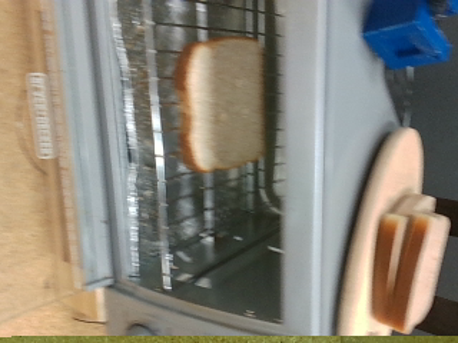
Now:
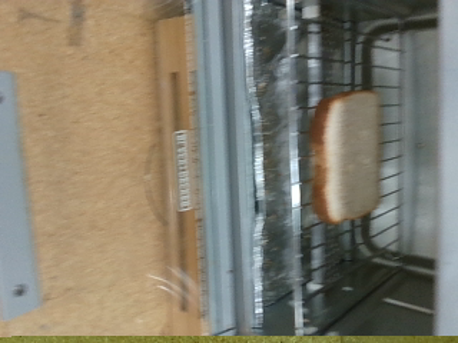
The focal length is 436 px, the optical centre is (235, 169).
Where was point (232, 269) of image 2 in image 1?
[106, 219]
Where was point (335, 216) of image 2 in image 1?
[204, 165]
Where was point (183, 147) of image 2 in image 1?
[41, 91]
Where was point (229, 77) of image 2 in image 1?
[92, 17]
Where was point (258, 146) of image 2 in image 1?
[127, 92]
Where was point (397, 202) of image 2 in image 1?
hidden
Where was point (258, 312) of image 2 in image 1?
[135, 261]
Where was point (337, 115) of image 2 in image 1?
[202, 61]
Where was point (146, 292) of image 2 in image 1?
[24, 242]
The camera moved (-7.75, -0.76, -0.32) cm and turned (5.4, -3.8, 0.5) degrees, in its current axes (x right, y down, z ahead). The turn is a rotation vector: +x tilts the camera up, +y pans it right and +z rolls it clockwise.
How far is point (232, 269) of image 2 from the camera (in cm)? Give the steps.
Match in image 1: (106, 219)
Lens distortion: small
Corrected for the turn = (106, 219) rotated by (-5.4, 3.8, -0.5) degrees = (136, 261)
Shift in x = 136 − 232 = -96 px
Pixels from centre = 136 − 235 = -99 px
Depth = (focal length × move right − pixels from centre × move ahead) ÷ shift = (436 × (-7.75) − (-99) × (-0.32)) ÷ (-96) = (-3379 − 31.68) ÷ (-96) = -3410.68 ÷ (-96) = 35.5 cm
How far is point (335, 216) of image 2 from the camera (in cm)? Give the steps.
Match in image 1: (204, 165)
Lens distortion: small
Corrected for the turn = (204, 165) rotated by (-5.4, 3.8, -0.5) degrees = (233, 206)
Shift in x = 233 − 335 = -102 px
Pixels from centre = 233 − 235 = -2 px
Depth = (focal length × move right − pixels from centre × move ahead) ÷ shift = (436 × (-7.75) − (-2) × (-0.32)) ÷ (-102) = (-3379 − 0.64) ÷ (-102) = -3379.64 ÷ (-102) = 33.1 cm
